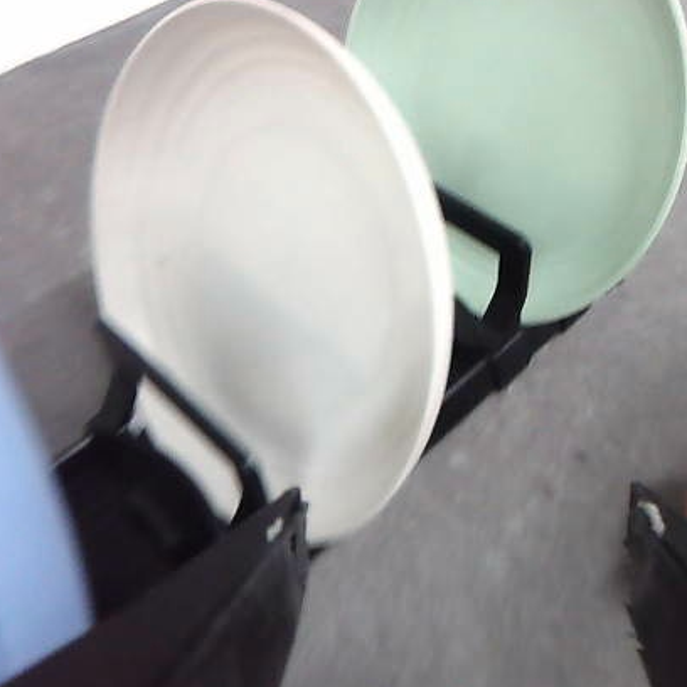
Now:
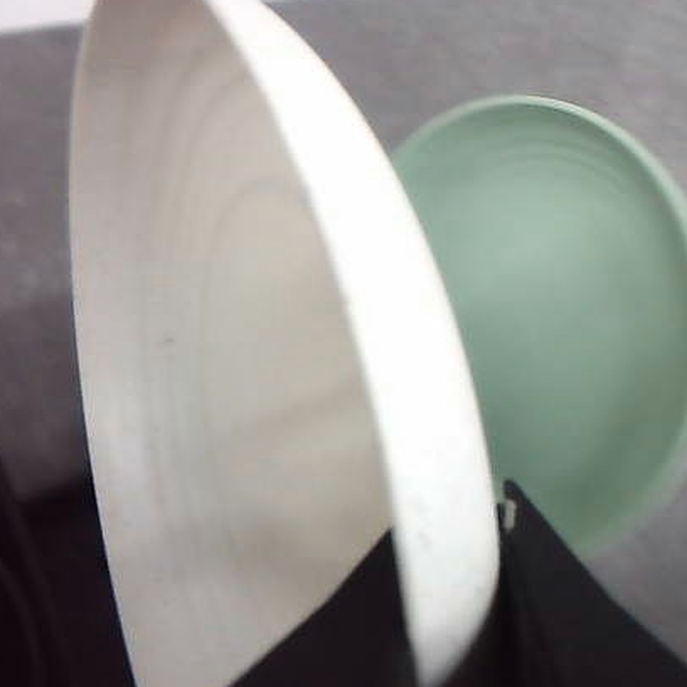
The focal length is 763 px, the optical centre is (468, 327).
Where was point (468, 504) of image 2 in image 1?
moved
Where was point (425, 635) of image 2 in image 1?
moved
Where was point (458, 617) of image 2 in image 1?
moved
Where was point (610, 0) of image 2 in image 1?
out of view
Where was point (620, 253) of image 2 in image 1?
out of view
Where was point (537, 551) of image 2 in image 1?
on the gripper
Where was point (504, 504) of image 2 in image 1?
on the gripper
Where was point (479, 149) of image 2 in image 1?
out of view
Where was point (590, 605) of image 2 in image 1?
on the gripper
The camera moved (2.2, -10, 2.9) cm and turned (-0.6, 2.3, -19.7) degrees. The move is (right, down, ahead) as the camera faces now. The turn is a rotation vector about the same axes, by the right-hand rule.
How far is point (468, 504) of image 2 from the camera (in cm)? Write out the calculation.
Match in image 1: it moved, so can't triangulate
Estimated depth ≈ 8.4 cm
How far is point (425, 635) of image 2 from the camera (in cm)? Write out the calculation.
Match in image 1: it moved, so can't triangulate
Estimated depth ≈ 8.0 cm
